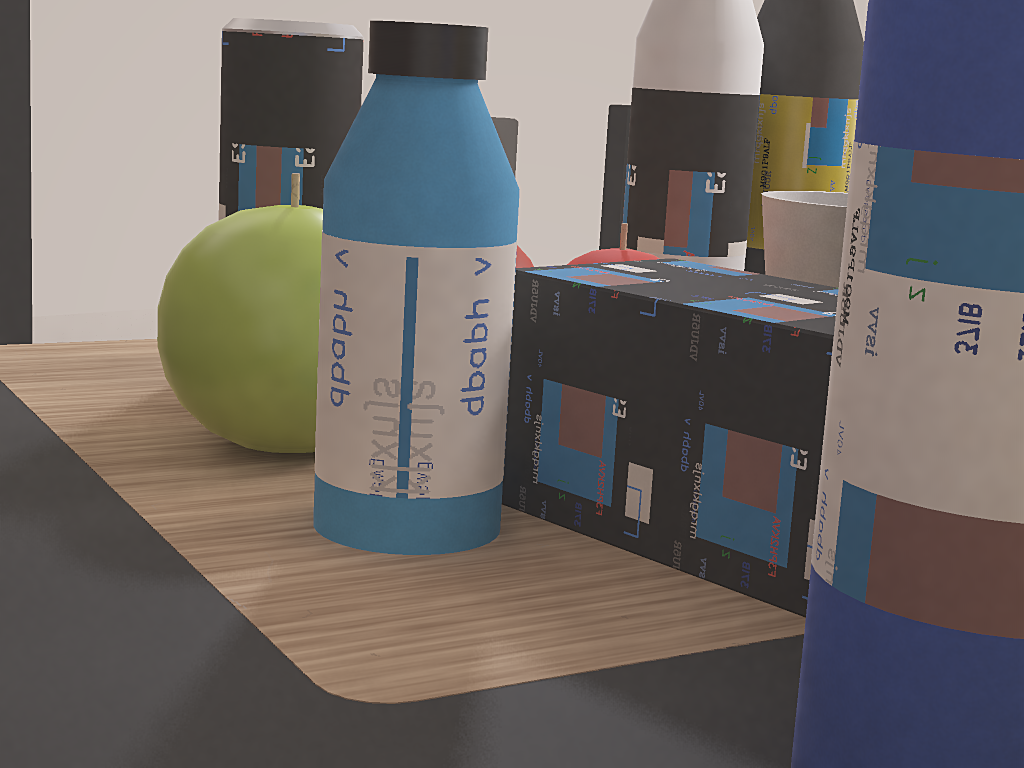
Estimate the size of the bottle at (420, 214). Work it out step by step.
Real size: about 13.3 cm
Edge pixels: (403, 554), (430, 23)
Apparent size = sqrt((430 - 403)^2 + (554 - 23)^2) = 532 px
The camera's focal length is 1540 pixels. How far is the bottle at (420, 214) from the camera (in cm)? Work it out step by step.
Depth = focal length * real size / apparent size = 1540 * 13.3 / 532 = 38.5 cm
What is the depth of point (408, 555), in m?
0.39
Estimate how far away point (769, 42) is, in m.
0.75
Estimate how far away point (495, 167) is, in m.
0.39
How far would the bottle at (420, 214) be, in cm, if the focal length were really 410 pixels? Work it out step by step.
Depth = focal length * real size / apparent size = 410 * 13.3 / 532 = 10.2 cm
